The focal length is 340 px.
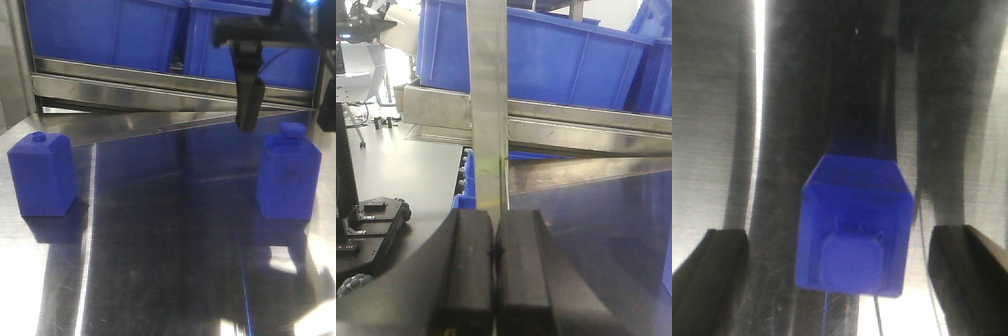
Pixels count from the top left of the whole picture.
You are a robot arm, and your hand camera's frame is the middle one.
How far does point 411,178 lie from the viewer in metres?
2.12

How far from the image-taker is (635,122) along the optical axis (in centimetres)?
65.8

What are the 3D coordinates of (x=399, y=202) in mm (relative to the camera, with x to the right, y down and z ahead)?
(-488, 160, 1609)

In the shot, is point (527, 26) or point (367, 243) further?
point (367, 243)

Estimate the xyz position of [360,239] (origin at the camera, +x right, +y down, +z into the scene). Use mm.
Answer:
(-619, 309, 1479)

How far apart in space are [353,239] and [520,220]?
1.55 m

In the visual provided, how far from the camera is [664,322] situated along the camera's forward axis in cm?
27.2

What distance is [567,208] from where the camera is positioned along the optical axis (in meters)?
0.44

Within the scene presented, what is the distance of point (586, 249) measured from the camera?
1.186ft

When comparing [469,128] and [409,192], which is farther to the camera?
[409,192]

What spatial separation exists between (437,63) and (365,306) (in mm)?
594

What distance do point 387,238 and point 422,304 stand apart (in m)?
1.57

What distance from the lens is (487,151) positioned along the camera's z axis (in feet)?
1.90

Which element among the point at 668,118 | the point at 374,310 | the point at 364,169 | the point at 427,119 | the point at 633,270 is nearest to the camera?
the point at 374,310

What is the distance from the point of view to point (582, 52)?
2.208 feet

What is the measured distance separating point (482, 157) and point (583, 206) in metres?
0.20

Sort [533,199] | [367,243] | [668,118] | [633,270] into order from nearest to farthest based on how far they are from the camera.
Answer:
1. [633,270]
2. [533,199]
3. [668,118]
4. [367,243]

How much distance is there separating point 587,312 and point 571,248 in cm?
30.7

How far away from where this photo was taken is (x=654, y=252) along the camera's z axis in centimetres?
36.0

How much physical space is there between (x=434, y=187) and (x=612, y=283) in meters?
1.76

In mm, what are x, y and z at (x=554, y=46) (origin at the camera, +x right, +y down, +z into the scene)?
(97, -233, 662)

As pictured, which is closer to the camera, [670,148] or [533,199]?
[533,199]

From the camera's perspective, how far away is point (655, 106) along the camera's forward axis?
691 mm
